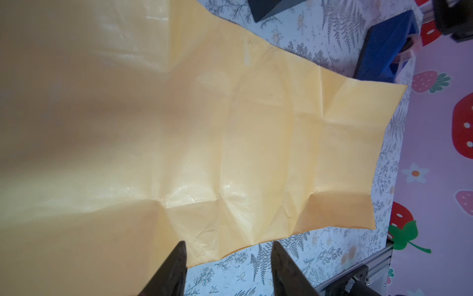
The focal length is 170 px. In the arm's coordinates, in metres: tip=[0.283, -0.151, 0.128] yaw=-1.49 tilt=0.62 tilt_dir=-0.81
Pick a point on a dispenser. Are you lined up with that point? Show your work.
Dispenser: at (383, 53)
Spot straight below the gripper: (178, 192)
Gap right in the picture ≈ 0.386 m
Gap up in the picture ≈ 0.214 m
Picture right, in the arm's axes = (cos(yaw), sin(yaw)) = (cos(-1.49), sin(-1.49)) = (0.081, -0.997)
Picture up, in the arm's axes = (-sin(yaw), cos(yaw)) = (0.997, 0.081)
Move = gap right × picture right + gap up × picture up = 0.386 × (0.081, -0.997) + 0.214 × (0.997, 0.081) = (0.245, -0.368) m
Goal = tip + move = (0.283, -0.151) + (0.245, -0.368) = (0.528, -0.519) m
Length of the move = √(0.245² + (-0.368)²) = 0.442 m
Lined up (within 0.02 m)? 0.442 ≥ 0.02, so no
